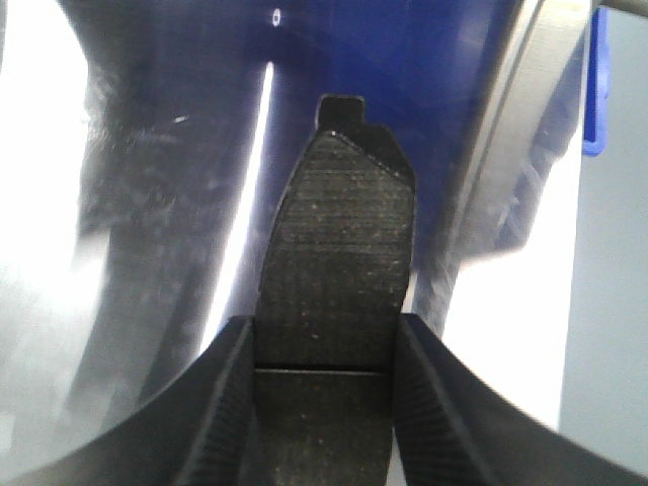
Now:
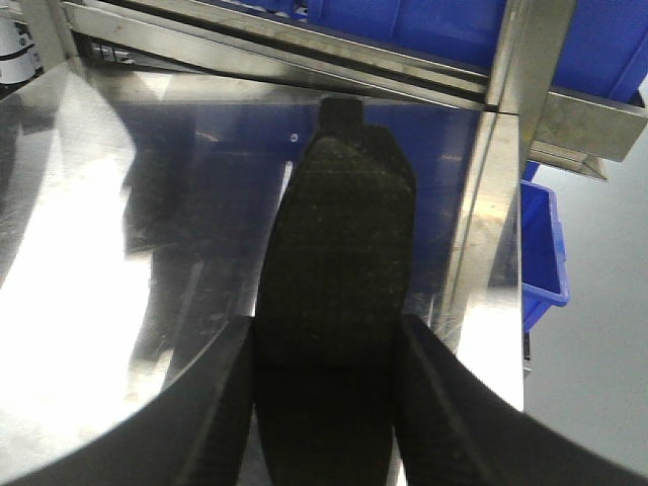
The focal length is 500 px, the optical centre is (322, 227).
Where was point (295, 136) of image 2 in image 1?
[277, 14]
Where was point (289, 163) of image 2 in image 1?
[270, 65]
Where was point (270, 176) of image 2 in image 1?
[248, 90]
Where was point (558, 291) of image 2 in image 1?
[594, 139]
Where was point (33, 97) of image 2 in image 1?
out of view
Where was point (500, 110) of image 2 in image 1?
out of view
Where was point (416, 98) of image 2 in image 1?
out of view
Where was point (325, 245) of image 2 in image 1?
moved
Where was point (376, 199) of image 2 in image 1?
moved
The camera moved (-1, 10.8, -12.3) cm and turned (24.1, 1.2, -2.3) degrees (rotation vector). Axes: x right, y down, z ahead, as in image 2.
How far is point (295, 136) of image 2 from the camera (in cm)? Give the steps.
Same point in image 1: (277, 14)
Lens distortion: small
Corrected for the turn = (277, 14) rotated by (-24.1, -1.2, 2.3) degrees = (274, 234)
Disparity in y = 234 − 136 = 98 px
Pixels from centre = 234 − 227 = 7 px
Depth = (focal length × move down − pixels from centre × move ahead) / disparity = (500 × 10.8 − 7 × (-12.3)) / 98 = (5400 − (-86.1)) / 98 = 5486.1 / 98 = 56.0 cm
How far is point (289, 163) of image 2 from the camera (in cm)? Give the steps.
Same point in image 1: (270, 65)
Lens distortion: small
Corrected for the turn = (270, 65) rotated by (-24.1, -1.2, 2.3) degrees = (264, 279)
Disparity in y = 279 − 163 = 116 px
Pixels from centre = 279 − 227 = 52 px
Depth = (focal length × move down − pixels from centre × move ahead) / disparity = (500 × 10.8 − 52 × (-12.3)) / 116 = (5400 − (-639.6)) / 116 = 6039.6 / 116 = 52.1 cm
